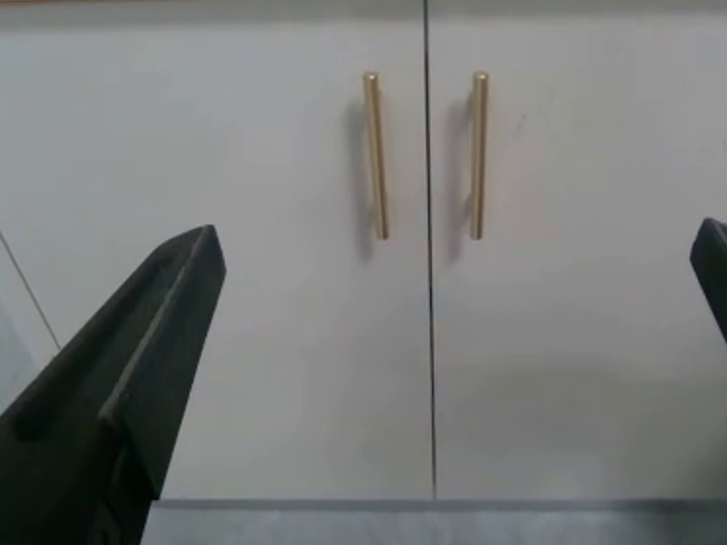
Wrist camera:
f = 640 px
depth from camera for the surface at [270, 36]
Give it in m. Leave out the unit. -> 0.465
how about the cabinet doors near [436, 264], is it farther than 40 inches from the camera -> No
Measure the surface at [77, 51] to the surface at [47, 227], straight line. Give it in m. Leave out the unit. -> 0.176
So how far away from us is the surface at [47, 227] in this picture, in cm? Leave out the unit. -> 59.1
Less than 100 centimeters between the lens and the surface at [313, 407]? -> Yes
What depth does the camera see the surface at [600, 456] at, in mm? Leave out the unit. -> 754
